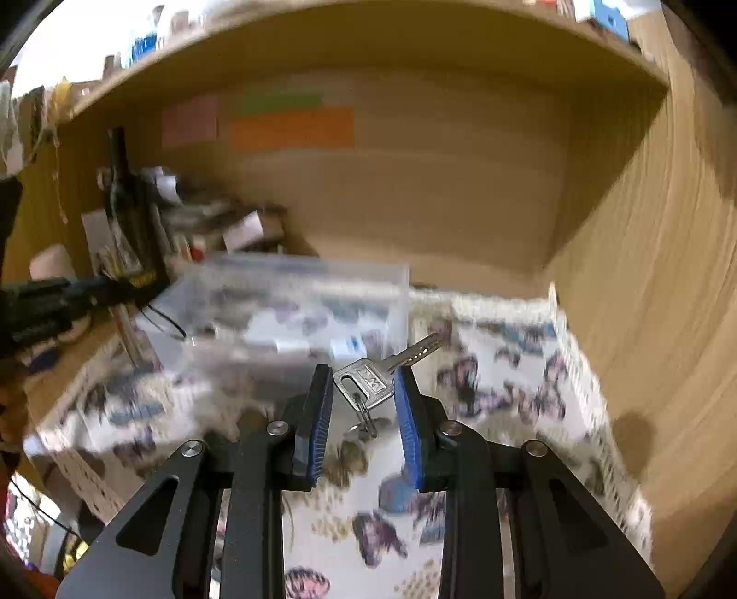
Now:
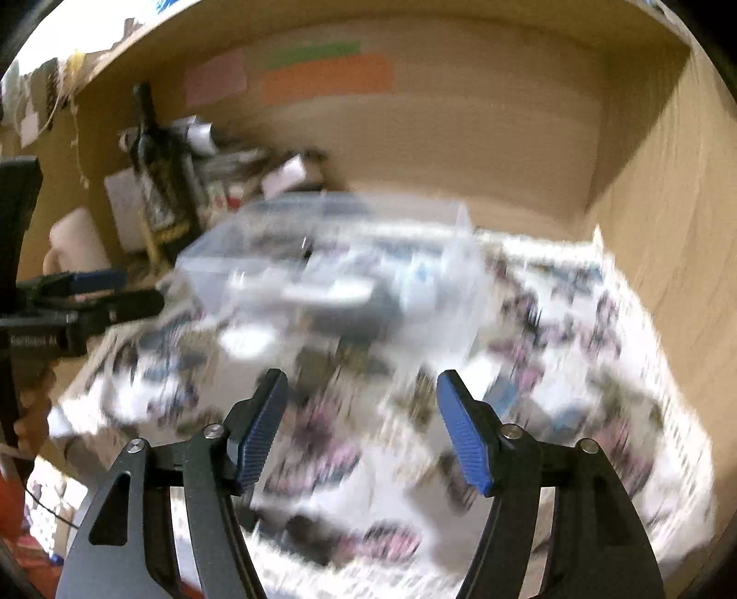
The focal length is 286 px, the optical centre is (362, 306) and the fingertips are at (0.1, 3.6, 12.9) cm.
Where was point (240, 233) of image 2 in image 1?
[202, 285]
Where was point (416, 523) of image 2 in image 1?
[330, 569]
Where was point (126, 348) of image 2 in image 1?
[95, 390]
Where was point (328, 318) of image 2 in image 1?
[269, 381]
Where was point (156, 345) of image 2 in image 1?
[121, 391]
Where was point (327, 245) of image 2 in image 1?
[280, 303]
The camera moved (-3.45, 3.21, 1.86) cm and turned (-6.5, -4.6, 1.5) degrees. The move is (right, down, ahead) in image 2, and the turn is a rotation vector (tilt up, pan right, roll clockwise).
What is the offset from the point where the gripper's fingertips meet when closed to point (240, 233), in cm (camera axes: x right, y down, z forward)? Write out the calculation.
In image 1: (202, 285)
Lens distortion: too large to triangulate
Depth by eye ≈ 30.5 cm
Right of the camera ≈ -14.2 cm
Down from the camera ≈ -8.5 cm
Offset = (right, down, depth) − fingertips = (-14.2, -8.5, 30.5) − (0.1, 3.6, 12.9) = (-14.3, -12.1, 17.6) cm
Between the fingers? no
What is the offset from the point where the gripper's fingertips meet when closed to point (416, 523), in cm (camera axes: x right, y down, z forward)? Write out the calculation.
In image 1: (330, 569)
Lens distortion: too large to triangulate
Depth by eye ≈ 12.0 cm
Right of the camera ≈ 3.0 cm
Down from the camera ≈ 11.8 cm
Offset = (right, down, depth) − fingertips = (3.0, 11.8, 12.0) − (0.1, 3.6, 12.9) = (2.9, 8.2, -0.9) cm
Between the fingers? no
